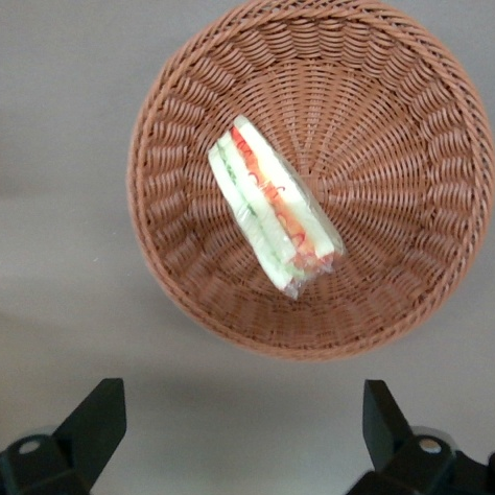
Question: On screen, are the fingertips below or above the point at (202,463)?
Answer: above

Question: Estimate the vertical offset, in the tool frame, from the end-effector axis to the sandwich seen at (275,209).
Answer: 6.4 cm up

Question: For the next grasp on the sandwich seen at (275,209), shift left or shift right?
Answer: right

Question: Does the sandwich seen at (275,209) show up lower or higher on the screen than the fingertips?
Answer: higher

